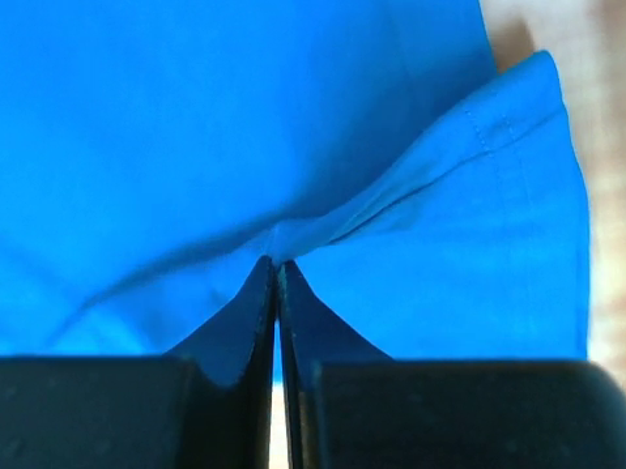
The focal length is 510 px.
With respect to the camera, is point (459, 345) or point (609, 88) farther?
point (459, 345)

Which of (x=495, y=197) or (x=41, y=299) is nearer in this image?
(x=495, y=197)

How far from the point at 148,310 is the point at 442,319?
11.8 centimetres

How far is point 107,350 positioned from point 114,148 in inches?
3.98

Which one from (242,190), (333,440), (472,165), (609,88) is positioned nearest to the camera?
(333,440)

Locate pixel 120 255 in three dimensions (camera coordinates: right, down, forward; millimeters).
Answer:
(-77, 8, 200)

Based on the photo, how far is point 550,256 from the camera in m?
0.17

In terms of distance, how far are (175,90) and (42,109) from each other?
0.161 feet

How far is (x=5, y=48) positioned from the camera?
148mm

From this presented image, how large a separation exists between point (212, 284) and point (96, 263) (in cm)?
5.1

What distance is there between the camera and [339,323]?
9.6 cm

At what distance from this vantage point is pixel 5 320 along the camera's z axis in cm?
22.4

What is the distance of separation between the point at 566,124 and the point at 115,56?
5.09 inches

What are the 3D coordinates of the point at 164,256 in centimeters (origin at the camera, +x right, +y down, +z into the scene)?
(-5.8, 0.9, 19.6)

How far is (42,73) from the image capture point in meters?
0.15

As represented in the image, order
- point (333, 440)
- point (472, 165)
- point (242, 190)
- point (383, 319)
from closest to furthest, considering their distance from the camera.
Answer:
1. point (333, 440)
2. point (472, 165)
3. point (242, 190)
4. point (383, 319)

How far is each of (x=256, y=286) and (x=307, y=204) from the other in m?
0.06

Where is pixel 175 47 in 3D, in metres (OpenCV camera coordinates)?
(-0.040, -0.055, 0.143)

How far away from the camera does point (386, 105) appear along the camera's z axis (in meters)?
0.14

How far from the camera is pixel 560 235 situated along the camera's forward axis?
0.526 feet

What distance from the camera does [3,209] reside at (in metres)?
0.19

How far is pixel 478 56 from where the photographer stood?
13.0 centimetres

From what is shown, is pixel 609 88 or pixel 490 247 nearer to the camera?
pixel 609 88
